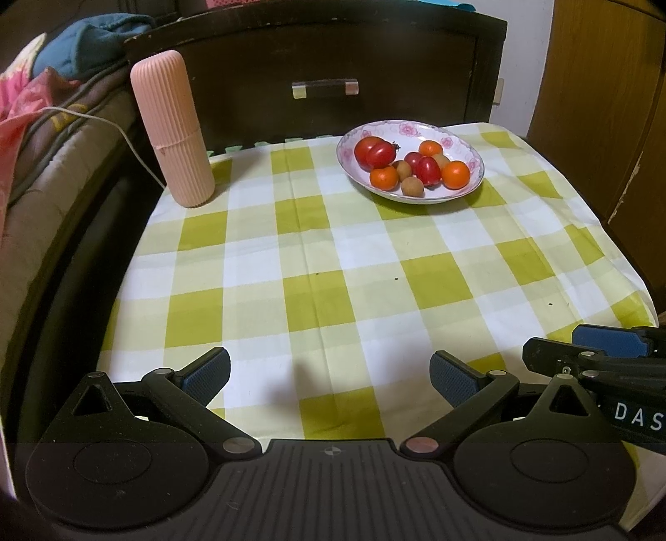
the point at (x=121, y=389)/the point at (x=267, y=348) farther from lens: point at (x=267, y=348)
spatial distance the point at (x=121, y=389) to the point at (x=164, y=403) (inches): 0.9
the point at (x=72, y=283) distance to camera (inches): 9.0
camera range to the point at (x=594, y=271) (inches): 10.5
